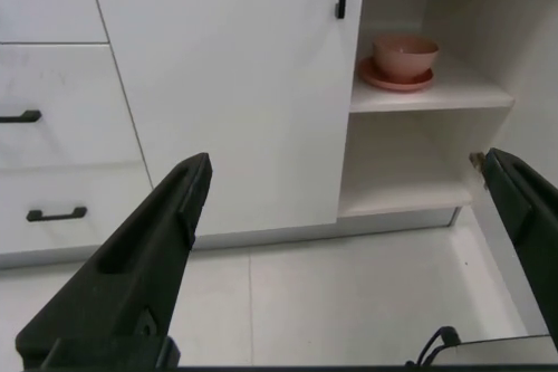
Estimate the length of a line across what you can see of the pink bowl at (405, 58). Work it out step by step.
True span ≈ 12.7 cm
Edges: (374, 58), (434, 58)
Apparent span = 434 - 374 = 60 px
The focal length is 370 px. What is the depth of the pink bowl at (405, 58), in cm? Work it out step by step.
Depth = focal length · true span / apparent span = 370 · 12.7 / 60 = 78.3 cm
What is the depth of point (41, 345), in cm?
6.4
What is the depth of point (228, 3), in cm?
55.8
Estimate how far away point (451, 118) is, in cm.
101.9
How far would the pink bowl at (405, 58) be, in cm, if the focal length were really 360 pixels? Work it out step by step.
Depth = focal length · true span / apparent span = 360 · 12.7 / 60 = 76.2 cm
